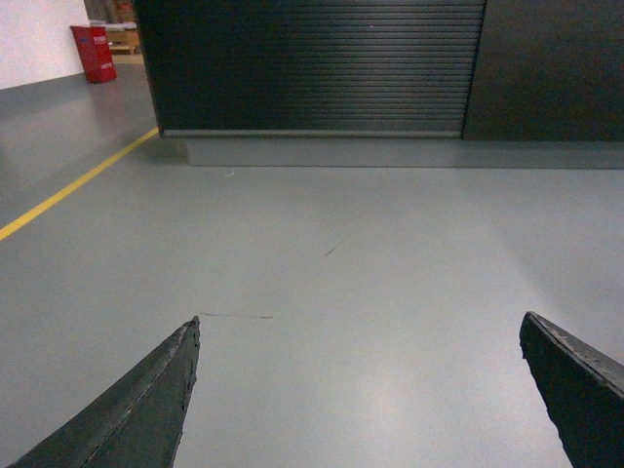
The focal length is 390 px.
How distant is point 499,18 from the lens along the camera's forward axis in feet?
4.70

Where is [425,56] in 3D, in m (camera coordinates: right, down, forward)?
(0.418, -0.745, 1.567)

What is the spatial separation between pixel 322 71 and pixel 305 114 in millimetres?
192

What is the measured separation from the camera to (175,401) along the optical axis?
85 mm

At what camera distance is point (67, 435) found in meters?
0.07

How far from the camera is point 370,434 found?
696mm

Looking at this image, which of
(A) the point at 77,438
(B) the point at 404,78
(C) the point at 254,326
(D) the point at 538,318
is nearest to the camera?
(A) the point at 77,438

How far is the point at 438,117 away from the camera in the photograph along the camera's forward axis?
1681 mm

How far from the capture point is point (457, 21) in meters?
1.49

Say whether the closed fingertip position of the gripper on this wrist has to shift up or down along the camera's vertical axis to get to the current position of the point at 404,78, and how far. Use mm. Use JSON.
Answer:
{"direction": "up", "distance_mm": 700}

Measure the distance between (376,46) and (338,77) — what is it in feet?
0.63

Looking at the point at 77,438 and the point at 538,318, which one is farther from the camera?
the point at 538,318

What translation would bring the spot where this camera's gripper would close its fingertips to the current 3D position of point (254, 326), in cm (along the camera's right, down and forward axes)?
(-16.4, 17.6, 81.6)

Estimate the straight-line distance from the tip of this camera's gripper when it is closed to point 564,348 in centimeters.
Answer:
4.6

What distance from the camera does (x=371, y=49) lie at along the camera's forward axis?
1580 millimetres

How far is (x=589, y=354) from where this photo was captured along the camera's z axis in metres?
0.08

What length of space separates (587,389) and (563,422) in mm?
12

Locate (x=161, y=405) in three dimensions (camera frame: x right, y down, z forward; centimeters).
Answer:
(-3.2, 3.3, 7.9)

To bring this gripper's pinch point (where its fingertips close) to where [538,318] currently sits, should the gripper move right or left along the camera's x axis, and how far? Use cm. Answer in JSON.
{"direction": "right", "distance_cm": 4.4}

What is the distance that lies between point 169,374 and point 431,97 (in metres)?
1.76

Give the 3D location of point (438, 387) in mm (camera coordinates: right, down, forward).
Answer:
(230, 288, 767)

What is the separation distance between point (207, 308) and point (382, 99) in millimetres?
1177

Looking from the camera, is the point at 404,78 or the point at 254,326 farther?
the point at 404,78

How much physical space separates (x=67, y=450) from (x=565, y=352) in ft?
0.31

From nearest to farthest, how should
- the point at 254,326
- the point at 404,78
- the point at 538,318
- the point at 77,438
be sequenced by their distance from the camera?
the point at 77,438 → the point at 538,318 → the point at 254,326 → the point at 404,78

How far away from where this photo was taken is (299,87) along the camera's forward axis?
1670mm
